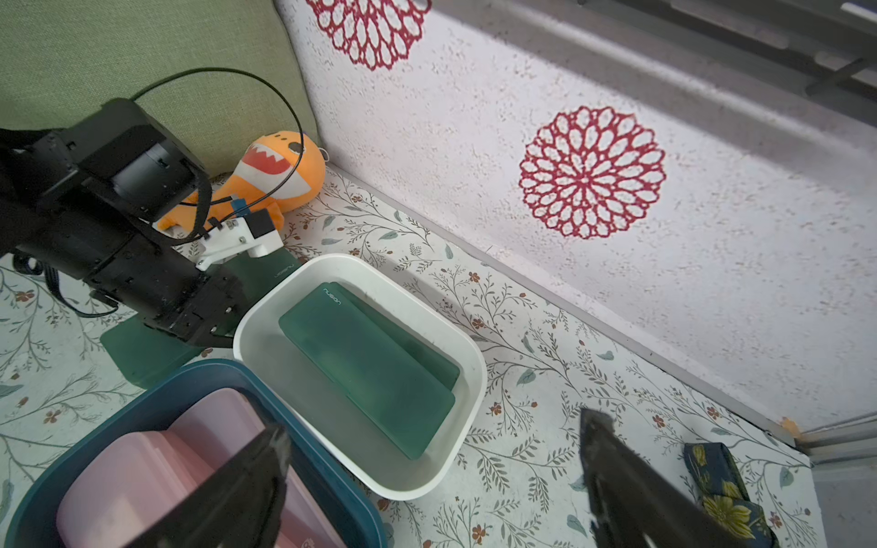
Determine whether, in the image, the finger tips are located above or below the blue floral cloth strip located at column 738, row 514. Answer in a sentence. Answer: In the image, the finger tips are above the blue floral cloth strip located at column 738, row 514.
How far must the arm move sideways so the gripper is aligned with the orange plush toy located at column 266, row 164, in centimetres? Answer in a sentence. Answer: The horizontal offset in the image from the tool tip to the orange plush toy located at column 266, row 164 is 23.6 centimetres to the left.
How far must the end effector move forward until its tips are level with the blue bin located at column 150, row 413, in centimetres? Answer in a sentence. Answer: Ignoring sideways offset, the blue bin located at column 150, row 413 is ahead of the fingertips along the approach axis by 12.6 centimetres.
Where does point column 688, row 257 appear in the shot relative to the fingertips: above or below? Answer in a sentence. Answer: In the shot, point column 688, row 257 is above the fingertips.
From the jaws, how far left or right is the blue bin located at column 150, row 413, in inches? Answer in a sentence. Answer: Lining my fingers up with the blue bin located at column 150, row 413 takes a sideways move of 10.1 inches to the left.
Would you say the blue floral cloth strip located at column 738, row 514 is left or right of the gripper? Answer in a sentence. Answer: To center on the blue floral cloth strip located at column 738, row 514, the arm must translate right.
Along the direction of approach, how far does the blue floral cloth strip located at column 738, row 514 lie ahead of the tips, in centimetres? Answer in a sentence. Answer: Looking down the gripper's axis, the fingertips are behind the blue floral cloth strip located at column 738, row 514 by 11.3 centimetres.
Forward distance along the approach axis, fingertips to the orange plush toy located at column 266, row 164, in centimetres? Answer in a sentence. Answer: The along-axis distance from the fingertips to the orange plush toy located at column 266, row 164 works out to 37.2 centimetres.
